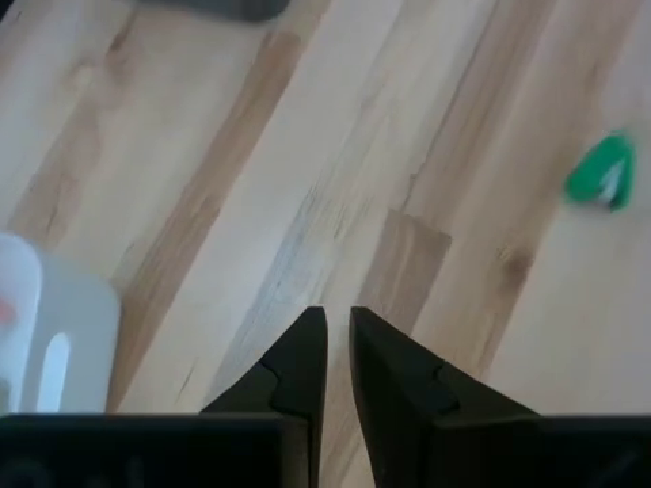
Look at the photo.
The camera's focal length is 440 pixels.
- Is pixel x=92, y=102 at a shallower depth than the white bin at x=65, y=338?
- No
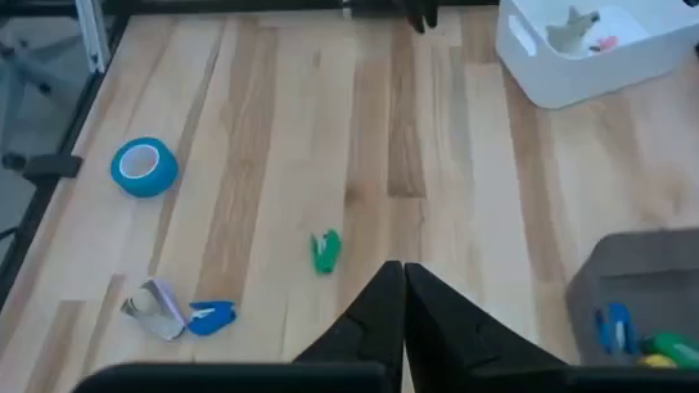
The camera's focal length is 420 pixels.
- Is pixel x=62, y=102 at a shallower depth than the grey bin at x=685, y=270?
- No
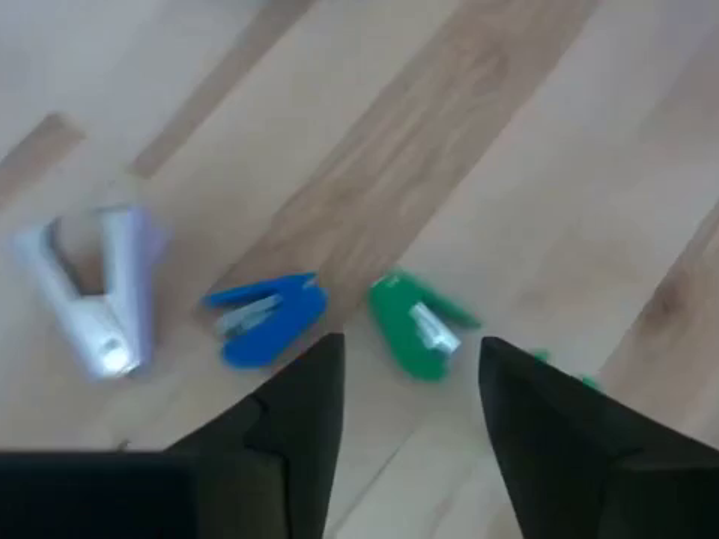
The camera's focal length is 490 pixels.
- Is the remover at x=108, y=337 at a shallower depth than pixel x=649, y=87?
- Yes
